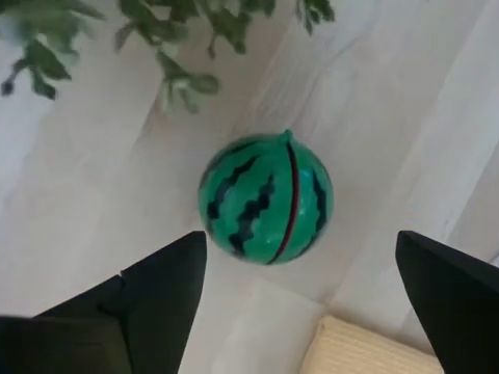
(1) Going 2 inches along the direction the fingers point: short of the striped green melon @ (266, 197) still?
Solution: nope
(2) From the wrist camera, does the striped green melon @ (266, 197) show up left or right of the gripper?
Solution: left
